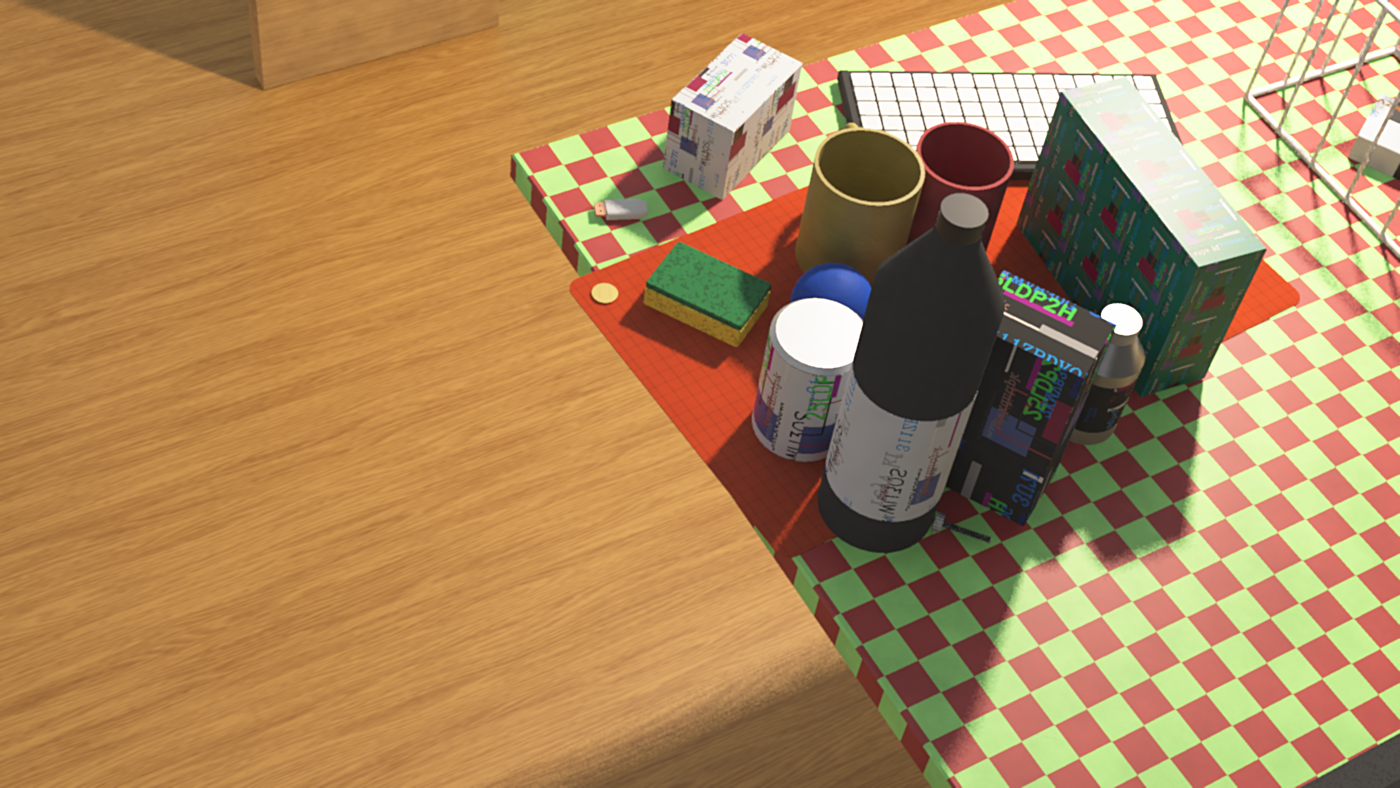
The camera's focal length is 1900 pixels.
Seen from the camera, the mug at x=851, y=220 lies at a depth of 1.49 metres.
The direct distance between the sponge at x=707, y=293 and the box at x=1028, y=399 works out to 0.30 metres.
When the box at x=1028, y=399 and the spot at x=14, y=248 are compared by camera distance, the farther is the spot at x=14, y=248.
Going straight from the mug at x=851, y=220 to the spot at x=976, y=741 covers 0.43 metres.
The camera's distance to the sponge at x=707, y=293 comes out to 1.50 metres.
